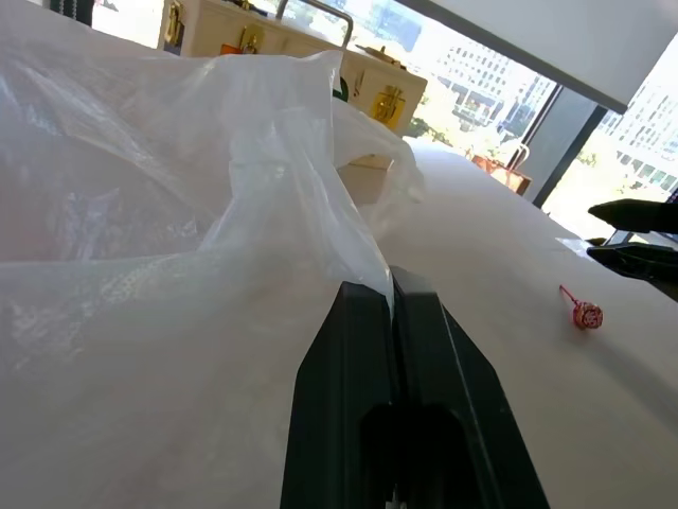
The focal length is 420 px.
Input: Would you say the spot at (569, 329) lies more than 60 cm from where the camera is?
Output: Nope
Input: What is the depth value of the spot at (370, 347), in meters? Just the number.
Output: 0.067
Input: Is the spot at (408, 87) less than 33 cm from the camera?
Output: Nope
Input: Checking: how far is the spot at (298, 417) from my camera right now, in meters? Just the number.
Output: 0.062
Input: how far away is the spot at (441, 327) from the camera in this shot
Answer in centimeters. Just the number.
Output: 7.2
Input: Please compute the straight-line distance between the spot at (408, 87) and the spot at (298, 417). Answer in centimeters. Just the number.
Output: 54.7
